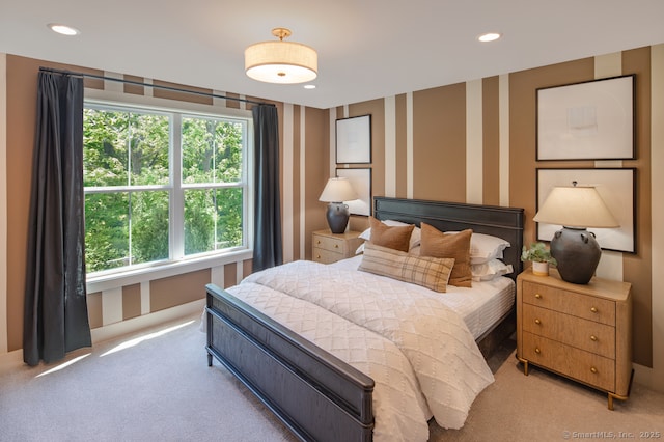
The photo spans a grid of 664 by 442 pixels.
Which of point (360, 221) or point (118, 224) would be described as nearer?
point (118, 224)

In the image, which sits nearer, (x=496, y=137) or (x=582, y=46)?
(x=582, y=46)

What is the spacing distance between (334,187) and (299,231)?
874mm

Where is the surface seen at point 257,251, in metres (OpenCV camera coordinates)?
(-0.88, 0.36, 4.36)

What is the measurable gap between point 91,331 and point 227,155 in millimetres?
2200

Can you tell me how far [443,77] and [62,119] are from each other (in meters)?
3.20

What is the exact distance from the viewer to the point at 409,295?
2.53 m

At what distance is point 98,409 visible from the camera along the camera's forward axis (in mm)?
2400

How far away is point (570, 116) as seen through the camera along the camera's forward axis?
289 cm

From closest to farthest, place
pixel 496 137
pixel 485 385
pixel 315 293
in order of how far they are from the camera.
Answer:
pixel 485 385 → pixel 315 293 → pixel 496 137

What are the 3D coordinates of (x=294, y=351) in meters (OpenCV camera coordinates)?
(-0.21, 0.72, 2.03)

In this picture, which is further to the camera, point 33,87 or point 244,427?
point 33,87

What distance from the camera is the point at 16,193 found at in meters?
2.85

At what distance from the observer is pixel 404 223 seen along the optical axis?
4000mm

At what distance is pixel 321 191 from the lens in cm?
512

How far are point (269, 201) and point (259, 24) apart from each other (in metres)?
2.41

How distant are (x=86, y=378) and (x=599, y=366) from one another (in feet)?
12.0

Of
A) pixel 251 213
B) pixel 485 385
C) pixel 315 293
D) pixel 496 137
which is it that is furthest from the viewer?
pixel 251 213

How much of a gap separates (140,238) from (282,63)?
2573 millimetres

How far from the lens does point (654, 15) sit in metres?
2.02

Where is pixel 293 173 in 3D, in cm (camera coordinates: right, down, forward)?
(-50, -61, 475)

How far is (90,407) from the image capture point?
2418 mm

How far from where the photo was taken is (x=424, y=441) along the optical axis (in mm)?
1788
